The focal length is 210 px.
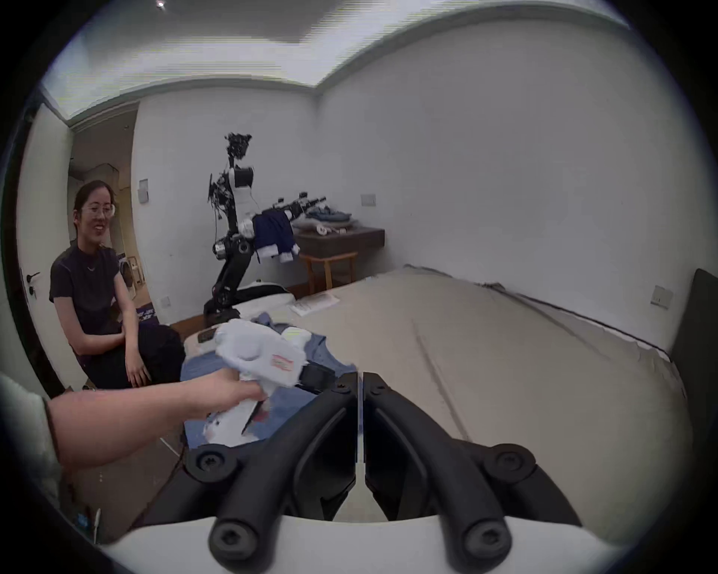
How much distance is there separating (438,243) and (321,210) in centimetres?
99.8

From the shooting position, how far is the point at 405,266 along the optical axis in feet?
5.096

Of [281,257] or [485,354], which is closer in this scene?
[485,354]

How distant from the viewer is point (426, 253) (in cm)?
144.0

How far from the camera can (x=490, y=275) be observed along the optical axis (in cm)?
111.9

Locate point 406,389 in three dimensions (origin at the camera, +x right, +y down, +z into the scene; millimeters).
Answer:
(120, 261, 493)

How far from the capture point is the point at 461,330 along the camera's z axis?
732mm

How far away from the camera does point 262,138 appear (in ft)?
5.535

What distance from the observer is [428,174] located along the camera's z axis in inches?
48.77

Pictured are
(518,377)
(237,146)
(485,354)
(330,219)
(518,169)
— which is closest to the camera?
(518,377)

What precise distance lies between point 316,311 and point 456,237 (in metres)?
0.960

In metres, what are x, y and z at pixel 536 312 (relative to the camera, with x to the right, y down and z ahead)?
(0.862, 0.124, 0.798)

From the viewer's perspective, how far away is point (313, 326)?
800mm

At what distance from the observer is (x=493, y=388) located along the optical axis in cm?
45.3

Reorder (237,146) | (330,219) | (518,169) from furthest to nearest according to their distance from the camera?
(330,219) → (237,146) → (518,169)

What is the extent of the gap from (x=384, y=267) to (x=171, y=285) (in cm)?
205.5

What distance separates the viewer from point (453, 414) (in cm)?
40.3

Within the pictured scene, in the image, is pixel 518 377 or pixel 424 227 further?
pixel 424 227

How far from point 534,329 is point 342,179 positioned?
1.929m

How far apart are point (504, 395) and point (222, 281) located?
5.232 ft

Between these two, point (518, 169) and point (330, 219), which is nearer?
point (518, 169)

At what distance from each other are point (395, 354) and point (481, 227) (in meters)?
0.938

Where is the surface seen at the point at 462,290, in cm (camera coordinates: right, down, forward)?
(57.1, 1.7, 109.2)
